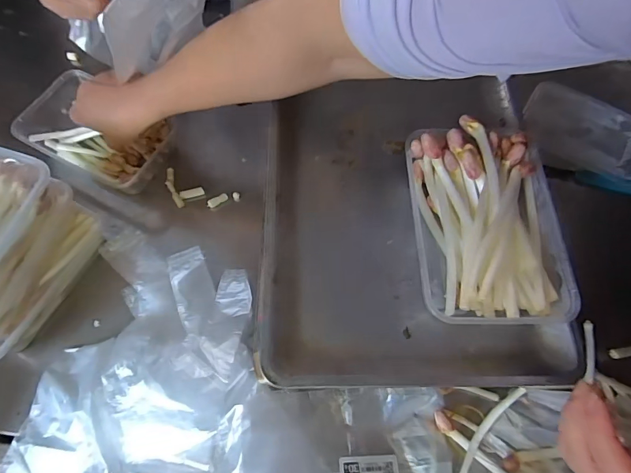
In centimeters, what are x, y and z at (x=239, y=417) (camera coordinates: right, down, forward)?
(-6.2, 14.9, 32.2)

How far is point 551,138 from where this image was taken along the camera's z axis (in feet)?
1.706

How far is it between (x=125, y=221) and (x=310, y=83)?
27.7cm

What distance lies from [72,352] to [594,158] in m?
0.655

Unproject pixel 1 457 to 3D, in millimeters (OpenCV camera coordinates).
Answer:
(-295, 207, 369)

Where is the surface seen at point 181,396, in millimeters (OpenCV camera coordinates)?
(-117, 140, 342)

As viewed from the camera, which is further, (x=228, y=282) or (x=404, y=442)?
(x=228, y=282)

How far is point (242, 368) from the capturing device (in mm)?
346

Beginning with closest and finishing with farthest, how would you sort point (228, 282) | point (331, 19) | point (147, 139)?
point (331, 19) < point (228, 282) < point (147, 139)

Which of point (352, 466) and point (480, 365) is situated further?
point (352, 466)

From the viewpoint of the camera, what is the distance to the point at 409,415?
14.97 inches

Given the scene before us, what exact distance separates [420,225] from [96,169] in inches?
15.05

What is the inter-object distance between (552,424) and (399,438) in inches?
5.64

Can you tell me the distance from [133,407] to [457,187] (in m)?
0.340

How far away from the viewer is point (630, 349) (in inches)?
16.09

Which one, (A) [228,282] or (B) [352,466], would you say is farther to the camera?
(A) [228,282]

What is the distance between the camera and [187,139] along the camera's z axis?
0.565 meters

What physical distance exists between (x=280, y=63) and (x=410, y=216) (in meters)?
0.172

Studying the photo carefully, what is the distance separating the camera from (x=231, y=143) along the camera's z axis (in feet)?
1.995

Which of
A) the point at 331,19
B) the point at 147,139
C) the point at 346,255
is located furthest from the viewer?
the point at 147,139

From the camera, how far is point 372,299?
32.2 centimetres

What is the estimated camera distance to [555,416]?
37.3 centimetres

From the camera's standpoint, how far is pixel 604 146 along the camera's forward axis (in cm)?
51.8
